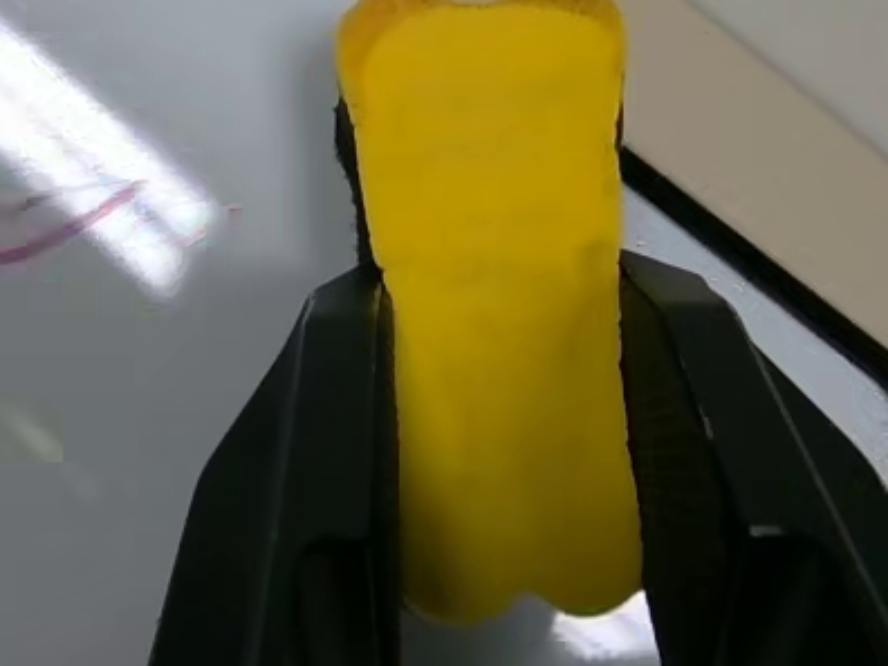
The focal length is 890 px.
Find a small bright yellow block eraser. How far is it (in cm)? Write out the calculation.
Pixel: (483, 108)
Endpoints: (478, 6), (520, 592)
Span in pixels = √((520 - 478)² + (592 - 6)²) = 588 px
Physical span ≈ 6.1 cm
Depth = focal length × physical span / span in pixels = 890 × 6.1 / 588 = 9.2 cm
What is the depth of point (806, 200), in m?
0.13
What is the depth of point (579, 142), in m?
0.10
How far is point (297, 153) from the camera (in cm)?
11.9
